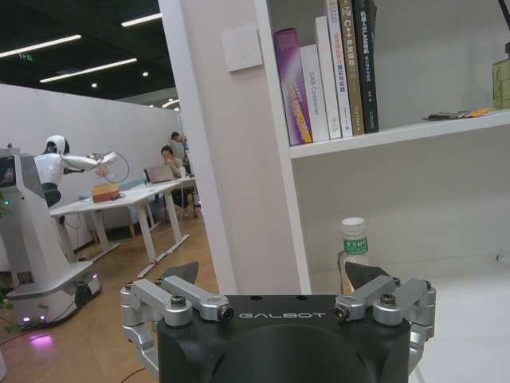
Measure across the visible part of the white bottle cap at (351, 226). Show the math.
True size ~ 3.7 cm
Opposite edges: (342, 226), (364, 226)
Size in the image = 364 - 342 = 22 px
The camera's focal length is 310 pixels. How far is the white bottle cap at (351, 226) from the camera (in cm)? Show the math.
Distance = focal length * true size / size in the image = 310 * 3.7 / 22 = 52.1 cm
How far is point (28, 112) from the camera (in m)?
3.645
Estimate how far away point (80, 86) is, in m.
5.459
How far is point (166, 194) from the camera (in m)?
3.548
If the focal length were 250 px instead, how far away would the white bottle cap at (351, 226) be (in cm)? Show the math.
Distance = focal length * true size / size in the image = 250 * 3.7 / 22 = 42.0 cm
